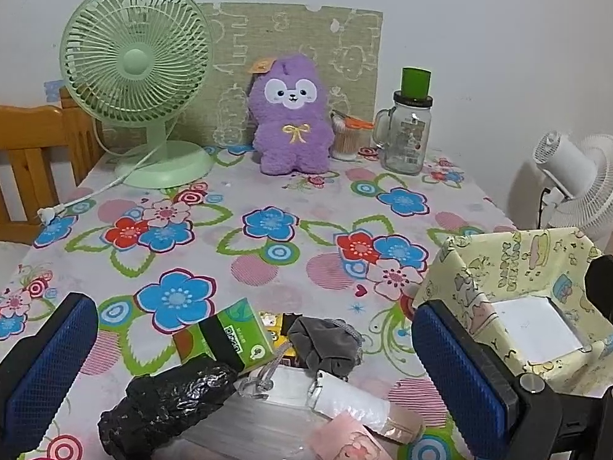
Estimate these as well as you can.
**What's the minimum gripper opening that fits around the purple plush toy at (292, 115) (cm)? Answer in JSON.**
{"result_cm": 12.6}

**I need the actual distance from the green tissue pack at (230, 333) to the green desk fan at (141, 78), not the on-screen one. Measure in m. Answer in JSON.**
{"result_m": 0.353}

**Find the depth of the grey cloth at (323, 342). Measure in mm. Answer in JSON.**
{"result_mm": 270}

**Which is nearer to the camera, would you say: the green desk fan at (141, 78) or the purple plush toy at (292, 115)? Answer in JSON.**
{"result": "green desk fan"}

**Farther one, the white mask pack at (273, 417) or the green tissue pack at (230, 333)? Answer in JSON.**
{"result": "green tissue pack"}

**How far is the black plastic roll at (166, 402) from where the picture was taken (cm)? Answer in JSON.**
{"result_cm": 22.1}

